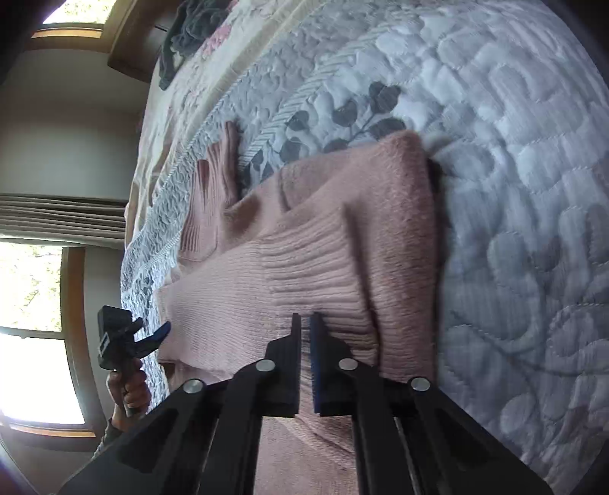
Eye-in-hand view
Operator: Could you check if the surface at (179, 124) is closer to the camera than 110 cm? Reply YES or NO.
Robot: YES.
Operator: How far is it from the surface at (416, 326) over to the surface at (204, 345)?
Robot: Somewhere around 239 mm.
